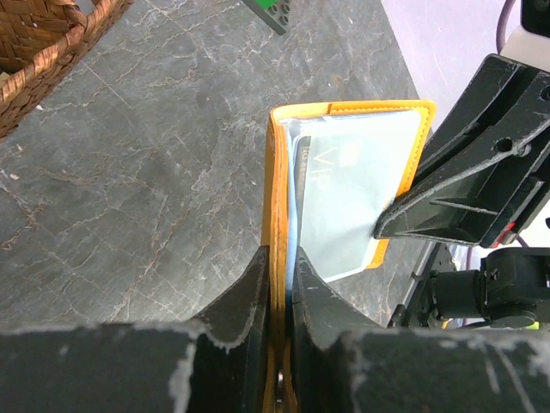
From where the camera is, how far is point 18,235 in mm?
186

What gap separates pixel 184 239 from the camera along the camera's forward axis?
25.3cm

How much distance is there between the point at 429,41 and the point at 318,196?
0.599m

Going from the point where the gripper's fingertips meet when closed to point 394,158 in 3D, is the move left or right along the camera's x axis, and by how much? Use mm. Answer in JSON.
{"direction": "right", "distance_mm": 53}

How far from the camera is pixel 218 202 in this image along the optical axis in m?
0.280

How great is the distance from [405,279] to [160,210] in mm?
343

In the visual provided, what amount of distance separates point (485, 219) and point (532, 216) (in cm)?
2.7

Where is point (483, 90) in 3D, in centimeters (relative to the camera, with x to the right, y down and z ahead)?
(11.9, -6.6, 20.7)

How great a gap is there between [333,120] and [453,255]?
0.518 m

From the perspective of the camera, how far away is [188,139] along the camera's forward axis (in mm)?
271

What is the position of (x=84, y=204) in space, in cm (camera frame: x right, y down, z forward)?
(-10.7, -0.1, 21.1)

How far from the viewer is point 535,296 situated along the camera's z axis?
1.268ft

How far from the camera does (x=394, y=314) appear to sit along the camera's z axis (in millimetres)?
434

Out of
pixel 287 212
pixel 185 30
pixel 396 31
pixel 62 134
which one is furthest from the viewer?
pixel 396 31

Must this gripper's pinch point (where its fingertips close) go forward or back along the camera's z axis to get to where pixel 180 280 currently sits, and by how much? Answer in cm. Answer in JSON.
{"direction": "forward", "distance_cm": 9.5}

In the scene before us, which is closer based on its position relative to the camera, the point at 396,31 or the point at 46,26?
the point at 46,26

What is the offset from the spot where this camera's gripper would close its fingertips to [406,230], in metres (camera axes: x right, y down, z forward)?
(0.069, -0.006, 0.052)

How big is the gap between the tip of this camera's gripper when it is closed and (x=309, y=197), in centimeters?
2.7

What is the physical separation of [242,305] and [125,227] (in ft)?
0.531

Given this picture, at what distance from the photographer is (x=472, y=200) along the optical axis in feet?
0.700

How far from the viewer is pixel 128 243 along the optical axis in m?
0.225

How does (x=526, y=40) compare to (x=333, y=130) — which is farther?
(x=526, y=40)

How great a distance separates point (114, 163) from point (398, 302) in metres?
0.359

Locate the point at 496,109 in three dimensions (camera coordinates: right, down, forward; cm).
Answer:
(12.5, -5.4, 20.4)

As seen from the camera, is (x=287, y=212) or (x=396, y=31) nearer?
(x=287, y=212)

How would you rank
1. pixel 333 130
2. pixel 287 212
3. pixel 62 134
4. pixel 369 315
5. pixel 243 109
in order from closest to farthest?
pixel 287 212 < pixel 333 130 < pixel 62 134 < pixel 243 109 < pixel 369 315

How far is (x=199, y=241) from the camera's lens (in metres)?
0.261
